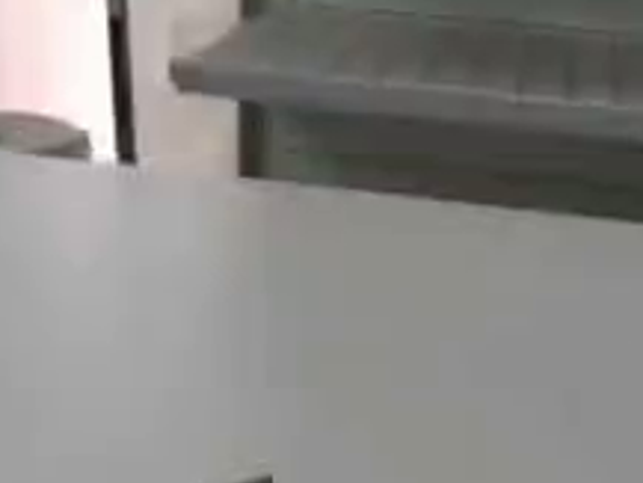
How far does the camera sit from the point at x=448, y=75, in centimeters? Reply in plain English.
The point at x=448, y=75 is at a depth of 121.3 centimeters.
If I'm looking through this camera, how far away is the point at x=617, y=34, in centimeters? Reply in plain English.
The range from the camera to the point at x=617, y=34 is 142.1 centimeters.
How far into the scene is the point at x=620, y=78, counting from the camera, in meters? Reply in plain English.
The camera is separated from the point at x=620, y=78 by 1.222 meters.
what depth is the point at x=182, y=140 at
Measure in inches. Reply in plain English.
The point at x=182, y=140 has a depth from the camera of 72.3 inches.
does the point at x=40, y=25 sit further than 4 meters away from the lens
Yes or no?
No
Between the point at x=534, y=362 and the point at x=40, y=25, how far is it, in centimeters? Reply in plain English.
The point at x=40, y=25 and the point at x=534, y=362 sit about 167.1 centimeters from each other.
